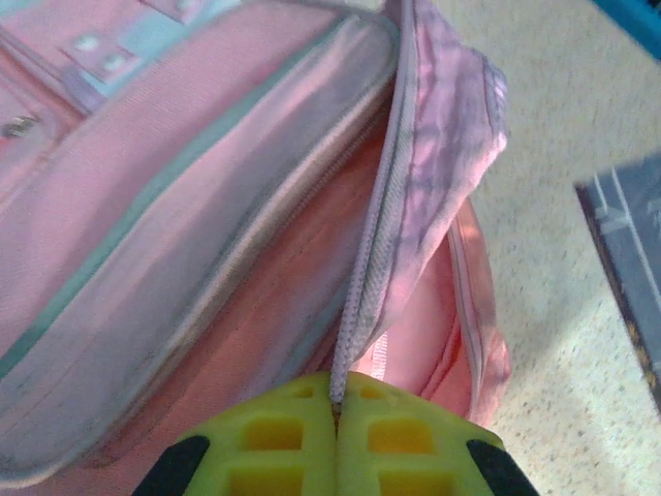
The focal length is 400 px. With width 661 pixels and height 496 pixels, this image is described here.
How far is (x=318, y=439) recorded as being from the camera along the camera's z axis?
6.3cm

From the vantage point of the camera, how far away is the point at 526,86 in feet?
1.236

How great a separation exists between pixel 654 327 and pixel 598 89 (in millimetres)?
349

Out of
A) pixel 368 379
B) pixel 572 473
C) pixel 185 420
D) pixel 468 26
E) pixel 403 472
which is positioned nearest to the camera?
pixel 403 472

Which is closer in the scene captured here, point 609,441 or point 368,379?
point 368,379

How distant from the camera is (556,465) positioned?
0.277 m

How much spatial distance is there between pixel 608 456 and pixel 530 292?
12.4 cm

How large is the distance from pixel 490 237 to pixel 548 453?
0.161 m

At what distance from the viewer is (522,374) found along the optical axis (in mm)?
292

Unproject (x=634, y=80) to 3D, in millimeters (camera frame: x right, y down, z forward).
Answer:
(303, -167, 397)

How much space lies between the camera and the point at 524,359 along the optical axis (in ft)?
0.970

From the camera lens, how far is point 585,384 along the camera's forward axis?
0.296 meters

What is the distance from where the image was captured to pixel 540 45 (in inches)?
15.55

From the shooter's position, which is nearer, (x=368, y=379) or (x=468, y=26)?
(x=368, y=379)

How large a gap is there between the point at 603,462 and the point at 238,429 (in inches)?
12.72

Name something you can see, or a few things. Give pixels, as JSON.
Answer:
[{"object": "backpack", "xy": [208, 207]}]

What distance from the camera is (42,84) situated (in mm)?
252

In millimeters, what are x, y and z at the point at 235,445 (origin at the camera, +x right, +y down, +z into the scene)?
(-15, 31, 62)
